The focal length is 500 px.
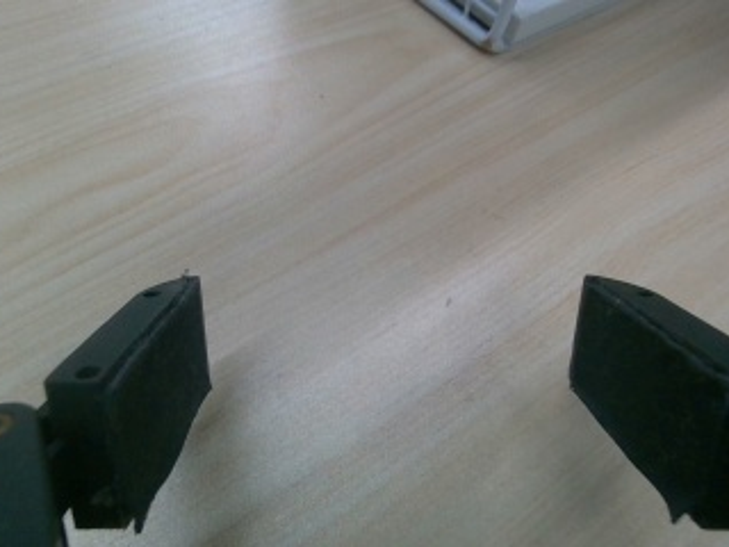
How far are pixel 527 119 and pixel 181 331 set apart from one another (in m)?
0.130

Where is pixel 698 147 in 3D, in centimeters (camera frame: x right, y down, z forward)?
(10.6, -4.0, 16.1)

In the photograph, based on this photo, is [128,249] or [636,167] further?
[636,167]

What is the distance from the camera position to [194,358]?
0.089 meters

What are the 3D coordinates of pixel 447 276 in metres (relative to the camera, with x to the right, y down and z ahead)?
(0.021, 0.001, 0.130)

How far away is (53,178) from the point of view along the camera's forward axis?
136mm

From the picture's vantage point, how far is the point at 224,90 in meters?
0.159

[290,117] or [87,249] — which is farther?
[290,117]

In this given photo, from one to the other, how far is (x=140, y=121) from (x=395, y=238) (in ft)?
0.287

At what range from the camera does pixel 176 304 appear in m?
0.082

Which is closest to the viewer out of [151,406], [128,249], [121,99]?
[151,406]

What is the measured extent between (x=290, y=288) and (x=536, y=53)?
0.127 m

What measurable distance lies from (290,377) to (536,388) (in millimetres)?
57

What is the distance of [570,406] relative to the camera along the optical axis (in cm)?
11.5

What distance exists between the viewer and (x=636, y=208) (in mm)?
146

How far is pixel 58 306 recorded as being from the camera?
0.117 metres

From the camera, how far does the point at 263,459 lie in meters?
0.104

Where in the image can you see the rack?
(506,19)
